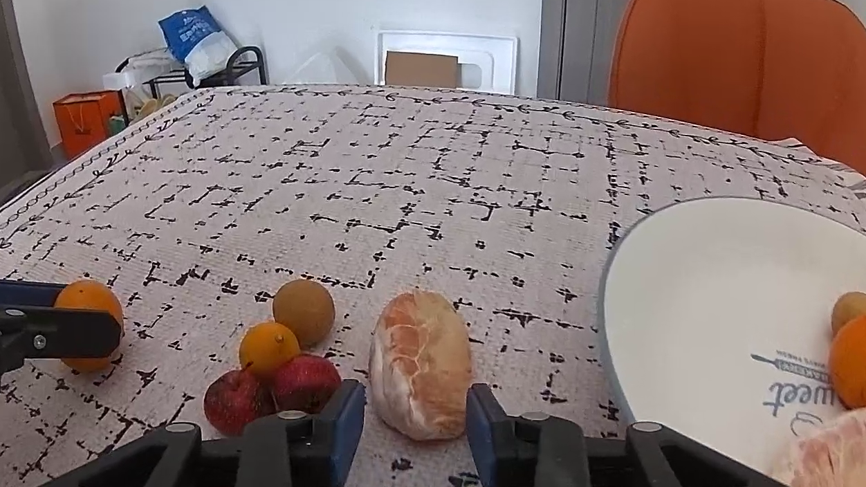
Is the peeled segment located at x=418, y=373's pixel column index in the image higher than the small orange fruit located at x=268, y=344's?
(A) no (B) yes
(B)
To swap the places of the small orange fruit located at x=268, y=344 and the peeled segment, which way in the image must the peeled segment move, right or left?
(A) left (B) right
(A)
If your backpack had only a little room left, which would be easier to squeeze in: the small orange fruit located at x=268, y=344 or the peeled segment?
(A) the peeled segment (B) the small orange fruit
(B)
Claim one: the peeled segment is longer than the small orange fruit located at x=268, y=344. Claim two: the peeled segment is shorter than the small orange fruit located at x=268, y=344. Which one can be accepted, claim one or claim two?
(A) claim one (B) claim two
(A)
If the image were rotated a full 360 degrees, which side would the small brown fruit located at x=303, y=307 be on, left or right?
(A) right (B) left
(B)
